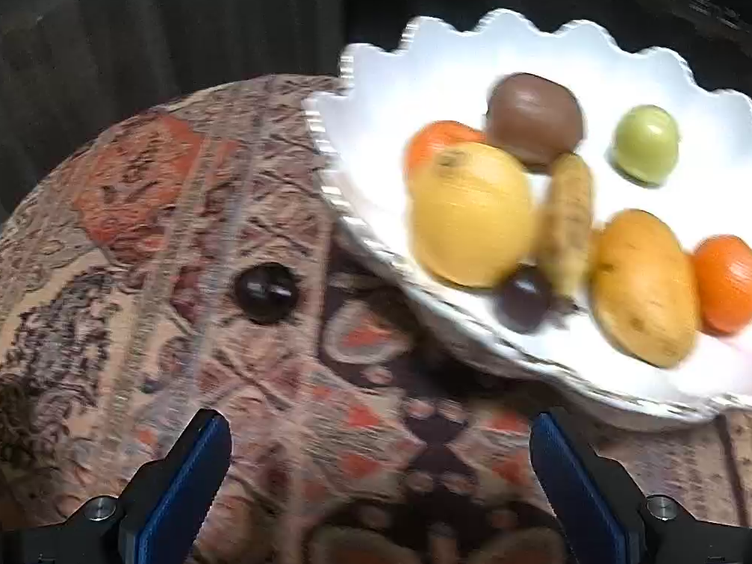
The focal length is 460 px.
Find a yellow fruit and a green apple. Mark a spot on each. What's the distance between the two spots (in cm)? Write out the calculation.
Yellow fruit: at (474, 220), depth ≈ 16.5 cm
Green apple: at (644, 139), depth ≈ 22.7 cm
Gap in the image plane ≈ 13.6 cm
Depth gap = 22.7 - 16.5 = 6.2 cm
Total distance = √(gap in the image plane² + depth gap²) = √(13.6² + 6.2²) = 14.9 cm
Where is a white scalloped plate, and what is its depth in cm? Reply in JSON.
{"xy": [735, 183], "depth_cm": 21.8}
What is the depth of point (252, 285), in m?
0.192
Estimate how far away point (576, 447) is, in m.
0.092
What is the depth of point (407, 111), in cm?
24.6
